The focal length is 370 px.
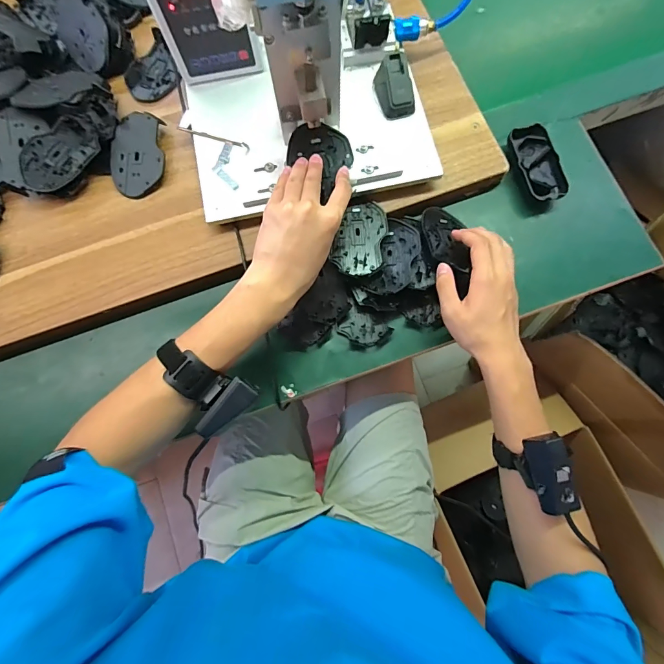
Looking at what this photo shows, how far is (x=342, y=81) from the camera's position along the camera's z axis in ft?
1.615

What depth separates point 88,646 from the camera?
23.9cm

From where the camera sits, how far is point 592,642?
12.12 inches

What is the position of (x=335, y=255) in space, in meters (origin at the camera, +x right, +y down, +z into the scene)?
(0.004, -0.095, 0.460)

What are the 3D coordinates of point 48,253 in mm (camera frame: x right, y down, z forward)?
(-368, -102, 479)

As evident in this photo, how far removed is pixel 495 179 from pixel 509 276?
17.1cm

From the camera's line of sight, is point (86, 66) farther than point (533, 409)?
Yes

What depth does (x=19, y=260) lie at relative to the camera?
479mm

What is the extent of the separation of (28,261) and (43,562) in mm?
389

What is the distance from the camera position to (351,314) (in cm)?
48.2

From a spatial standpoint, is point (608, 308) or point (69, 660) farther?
point (608, 308)

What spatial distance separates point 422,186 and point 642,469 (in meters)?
0.798

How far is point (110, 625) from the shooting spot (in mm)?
260

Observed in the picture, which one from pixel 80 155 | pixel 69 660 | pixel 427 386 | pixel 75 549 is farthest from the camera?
pixel 427 386

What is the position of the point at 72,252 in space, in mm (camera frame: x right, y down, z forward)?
(-335, -102, 477)

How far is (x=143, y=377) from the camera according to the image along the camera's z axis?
0.346 m

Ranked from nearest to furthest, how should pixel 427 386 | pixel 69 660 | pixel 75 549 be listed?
pixel 69 660 < pixel 75 549 < pixel 427 386

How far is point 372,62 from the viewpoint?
495mm

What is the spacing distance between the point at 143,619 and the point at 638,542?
38.39 inches

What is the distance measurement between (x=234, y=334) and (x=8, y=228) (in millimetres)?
382

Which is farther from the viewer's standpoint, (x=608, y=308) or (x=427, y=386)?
(x=427, y=386)

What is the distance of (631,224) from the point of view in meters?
0.498

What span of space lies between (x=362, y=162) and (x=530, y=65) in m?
0.367
